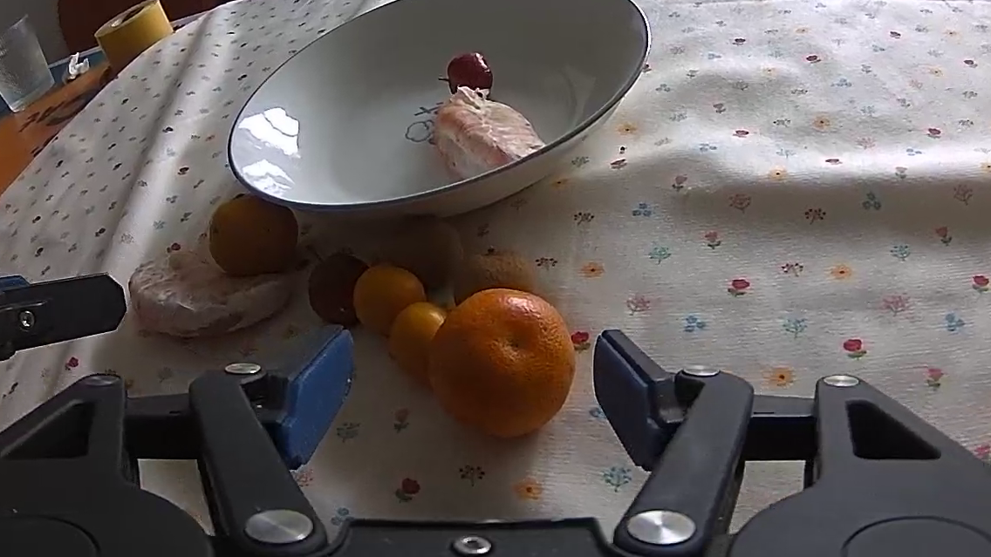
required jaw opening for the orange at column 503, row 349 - 0.040 m
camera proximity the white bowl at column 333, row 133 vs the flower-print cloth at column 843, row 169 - The flower-print cloth
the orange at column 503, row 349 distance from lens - 0.167 m
